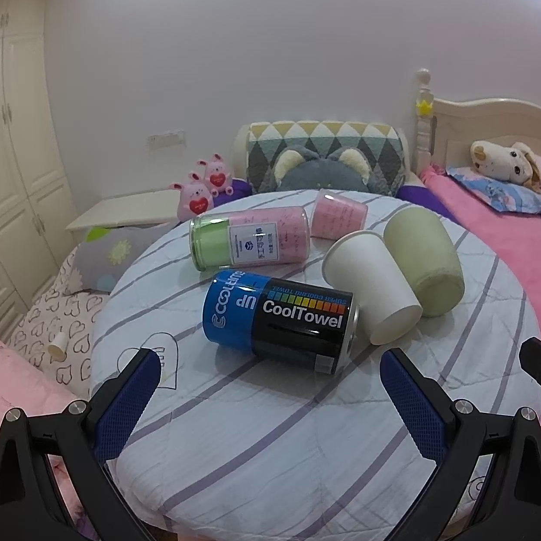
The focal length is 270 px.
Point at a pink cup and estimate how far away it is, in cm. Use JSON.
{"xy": [338, 216], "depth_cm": 32.4}
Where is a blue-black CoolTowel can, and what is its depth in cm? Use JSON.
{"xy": [299, 323], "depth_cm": 17.6}
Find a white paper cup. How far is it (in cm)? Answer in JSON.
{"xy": [357, 265], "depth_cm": 22.0}
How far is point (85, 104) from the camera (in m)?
1.11
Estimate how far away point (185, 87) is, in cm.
104.2
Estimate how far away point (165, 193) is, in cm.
139.0
